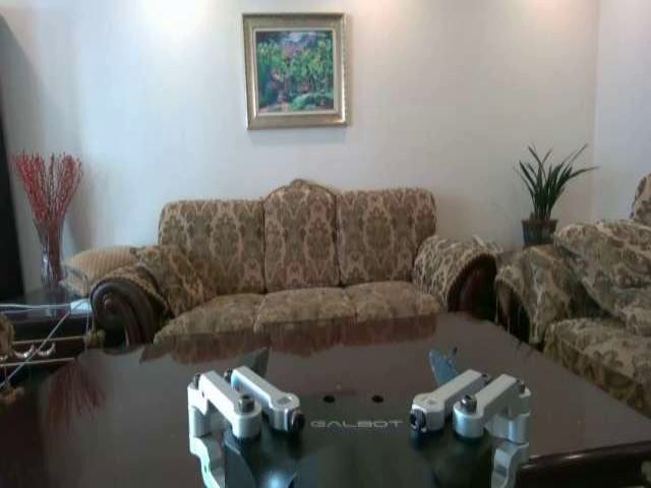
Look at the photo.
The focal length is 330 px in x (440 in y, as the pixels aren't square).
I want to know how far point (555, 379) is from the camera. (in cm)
98 centimeters

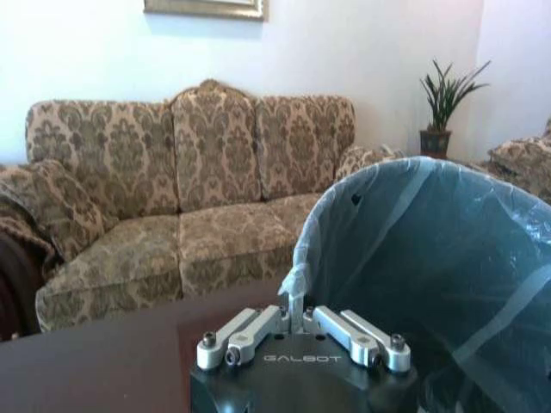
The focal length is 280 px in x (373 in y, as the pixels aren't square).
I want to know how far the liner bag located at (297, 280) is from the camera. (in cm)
21 centimeters

